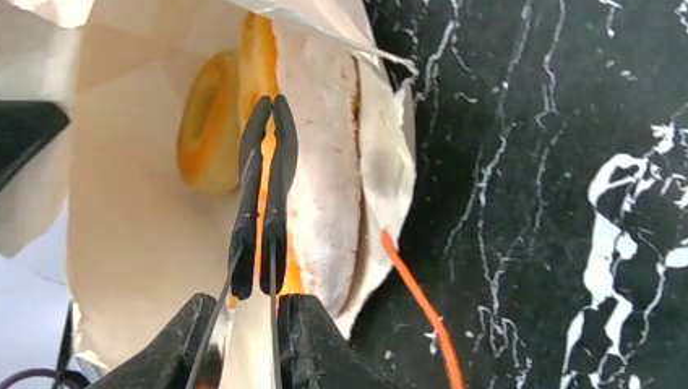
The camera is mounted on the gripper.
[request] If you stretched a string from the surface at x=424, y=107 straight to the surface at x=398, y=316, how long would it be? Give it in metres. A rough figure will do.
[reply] 0.10 m
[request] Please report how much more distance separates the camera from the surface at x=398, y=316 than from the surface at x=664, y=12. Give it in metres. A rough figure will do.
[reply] 0.08 m
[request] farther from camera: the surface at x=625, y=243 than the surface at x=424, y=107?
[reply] no
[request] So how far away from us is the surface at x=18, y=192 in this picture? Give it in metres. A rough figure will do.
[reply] 0.30 m
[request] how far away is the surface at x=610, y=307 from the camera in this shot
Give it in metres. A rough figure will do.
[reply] 0.23 m
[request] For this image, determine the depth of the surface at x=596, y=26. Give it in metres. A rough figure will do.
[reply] 0.26 m
